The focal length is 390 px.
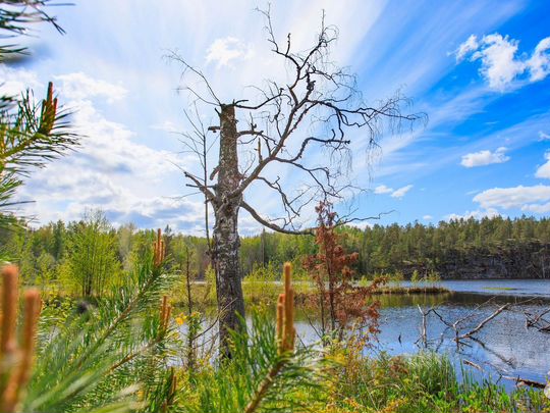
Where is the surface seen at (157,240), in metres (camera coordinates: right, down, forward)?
(-0.38, 0.11, 1.29)

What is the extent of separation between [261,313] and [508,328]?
15.9m

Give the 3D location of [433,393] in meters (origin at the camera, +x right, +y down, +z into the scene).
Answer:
(2.58, 3.03, 6.29)

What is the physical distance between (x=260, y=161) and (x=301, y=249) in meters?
51.4

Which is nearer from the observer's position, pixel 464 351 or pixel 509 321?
pixel 464 351

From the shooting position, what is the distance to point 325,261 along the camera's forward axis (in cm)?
852

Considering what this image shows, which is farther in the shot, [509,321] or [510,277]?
[510,277]

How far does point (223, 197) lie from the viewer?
6.16 meters

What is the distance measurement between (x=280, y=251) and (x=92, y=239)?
1879 inches

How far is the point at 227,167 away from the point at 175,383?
5568 mm

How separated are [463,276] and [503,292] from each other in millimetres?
42120

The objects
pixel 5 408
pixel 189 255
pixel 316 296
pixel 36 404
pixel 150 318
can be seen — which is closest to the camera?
pixel 5 408

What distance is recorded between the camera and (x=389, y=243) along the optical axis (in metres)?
78.9

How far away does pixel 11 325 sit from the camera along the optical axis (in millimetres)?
308

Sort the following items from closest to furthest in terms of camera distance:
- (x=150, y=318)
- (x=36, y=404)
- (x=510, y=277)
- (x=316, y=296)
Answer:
(x=36, y=404), (x=150, y=318), (x=316, y=296), (x=510, y=277)

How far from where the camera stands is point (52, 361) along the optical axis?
85cm

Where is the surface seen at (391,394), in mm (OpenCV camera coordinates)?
(1722, 2762, 5711)

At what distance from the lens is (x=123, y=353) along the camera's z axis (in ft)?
3.62

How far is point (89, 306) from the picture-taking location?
1154 millimetres

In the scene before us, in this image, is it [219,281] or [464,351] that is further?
[464,351]

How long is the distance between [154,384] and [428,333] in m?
13.9

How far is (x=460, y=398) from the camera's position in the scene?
18.5 feet

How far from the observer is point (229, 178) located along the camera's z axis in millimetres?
6534
